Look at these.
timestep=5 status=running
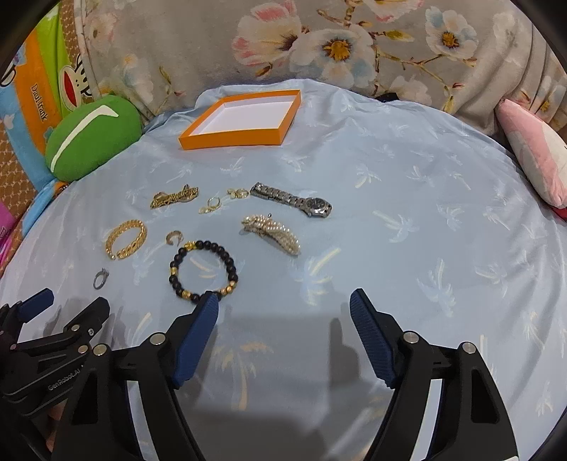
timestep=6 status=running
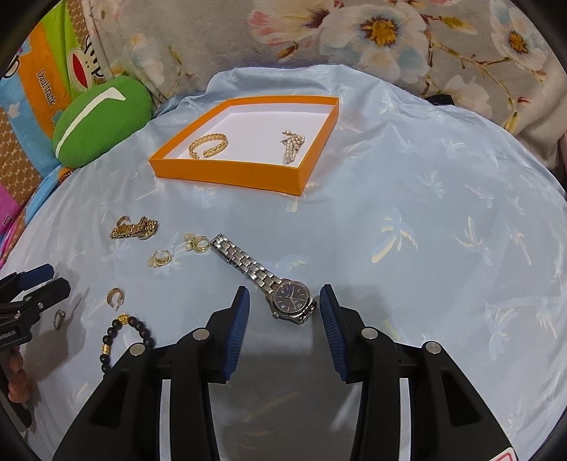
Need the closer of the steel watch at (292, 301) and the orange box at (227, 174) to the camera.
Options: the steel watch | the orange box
the steel watch
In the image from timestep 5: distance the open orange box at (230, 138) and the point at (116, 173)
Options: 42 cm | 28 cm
28 cm
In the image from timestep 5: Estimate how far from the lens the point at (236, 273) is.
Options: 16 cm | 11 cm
16 cm
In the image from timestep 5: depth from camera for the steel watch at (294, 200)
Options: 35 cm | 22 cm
22 cm
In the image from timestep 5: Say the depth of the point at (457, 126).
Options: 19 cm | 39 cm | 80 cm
39 cm
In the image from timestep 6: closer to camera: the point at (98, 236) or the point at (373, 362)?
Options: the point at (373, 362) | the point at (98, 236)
the point at (373, 362)
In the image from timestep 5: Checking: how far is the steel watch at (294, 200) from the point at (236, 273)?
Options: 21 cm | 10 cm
10 cm
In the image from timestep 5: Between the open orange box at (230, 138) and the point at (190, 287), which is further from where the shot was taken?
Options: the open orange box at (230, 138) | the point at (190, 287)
the open orange box at (230, 138)
